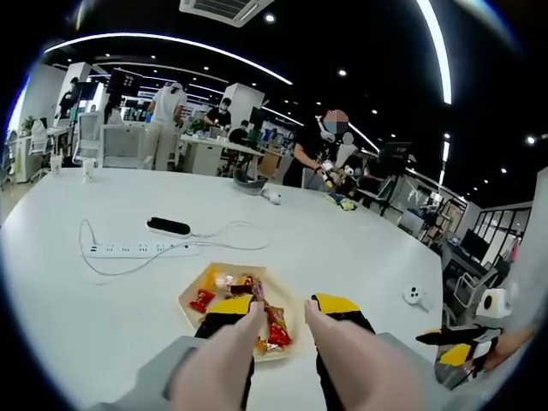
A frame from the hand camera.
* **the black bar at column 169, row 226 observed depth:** 38.9 centimeters
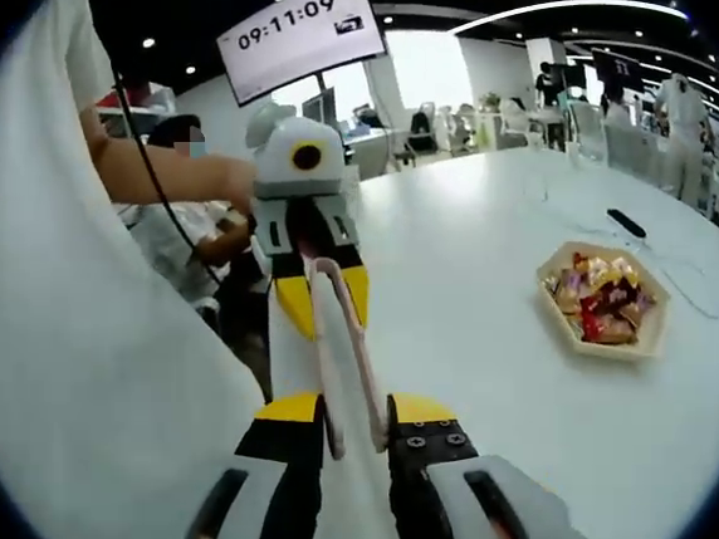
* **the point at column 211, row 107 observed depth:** 327.1 centimeters
